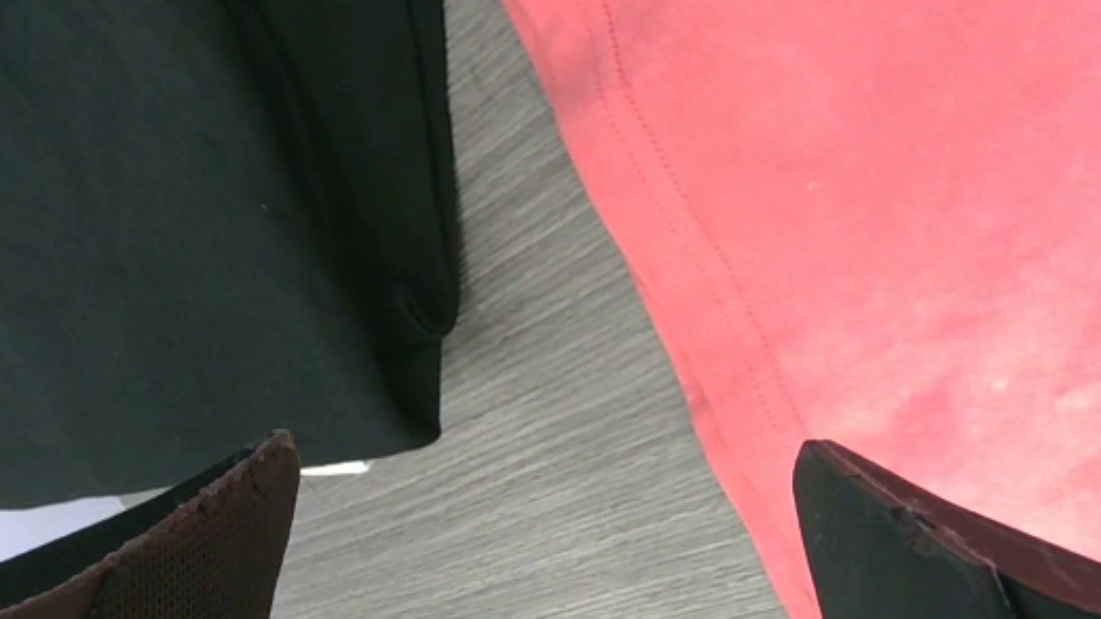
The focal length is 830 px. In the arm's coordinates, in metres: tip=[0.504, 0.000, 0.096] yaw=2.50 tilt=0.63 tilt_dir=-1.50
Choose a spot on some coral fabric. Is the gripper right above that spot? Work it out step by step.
Coral fabric: at (901, 104)
Where the gripper would land: (686, 307)
Error right in the image ≈ 0.044 m
Error up in the image ≈ 0.054 m
Image right, in the arm's axes = (cos(yaw), sin(yaw)) = (cos(2.50), sin(2.50)) = (-0.801, 0.598)
Image up, in the arm's axes = (-sin(yaw), cos(yaw)) = (-0.598, -0.801)
Move = error right · image right + error up · image up = 0.044 · (-0.801, 0.598) + 0.054 · (-0.598, -0.801) = (-0.068, -0.017) m
Goal = tip + move = (0.504, 0.000) + (-0.068, -0.017) = (0.436, -0.017) m
Distance to move = √((-0.068)² + (-0.017)²) = 0.070 m
Lined up (within 0.02 m)? 0.070 ≥ 0.02, so no
